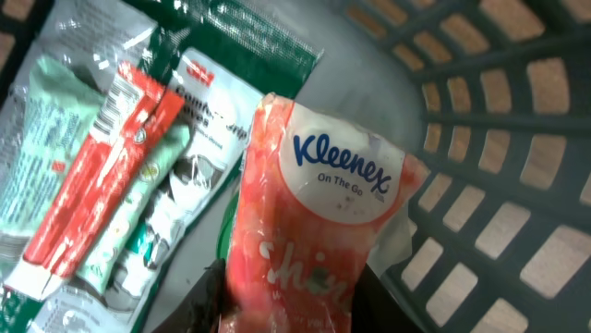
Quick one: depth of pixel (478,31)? Around 11.7 cm
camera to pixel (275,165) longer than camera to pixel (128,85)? No
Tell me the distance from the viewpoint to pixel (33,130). Around 14.7 cm
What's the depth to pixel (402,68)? Around 18.0 cm
